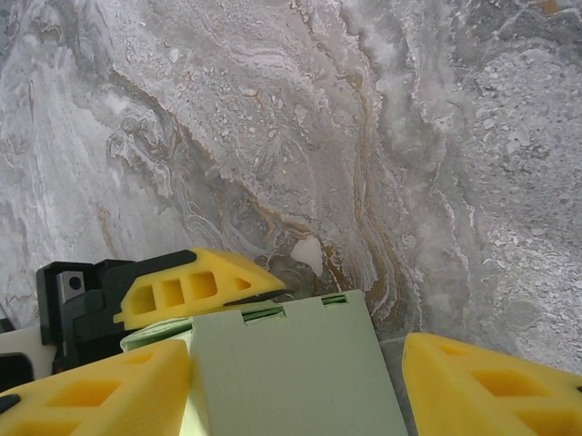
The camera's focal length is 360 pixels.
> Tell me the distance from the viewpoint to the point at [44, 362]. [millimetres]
150
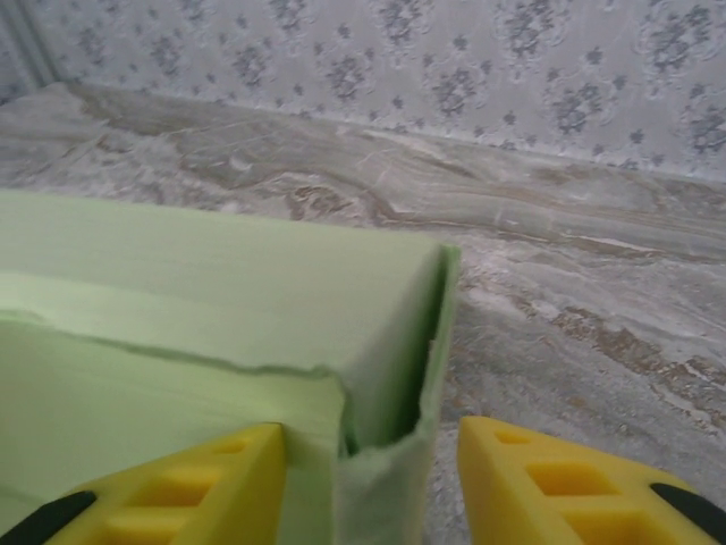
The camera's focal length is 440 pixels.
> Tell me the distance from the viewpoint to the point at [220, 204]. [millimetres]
363
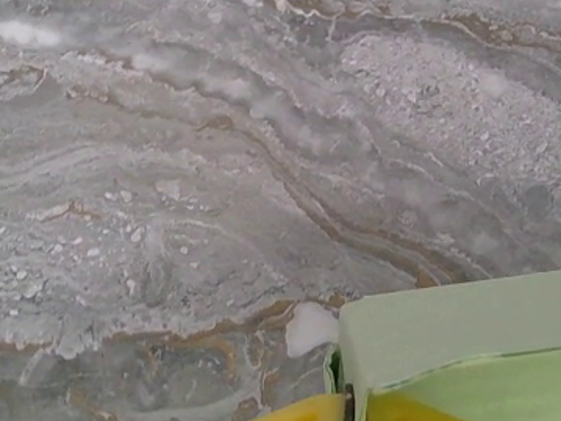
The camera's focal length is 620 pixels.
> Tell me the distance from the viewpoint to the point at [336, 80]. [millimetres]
253
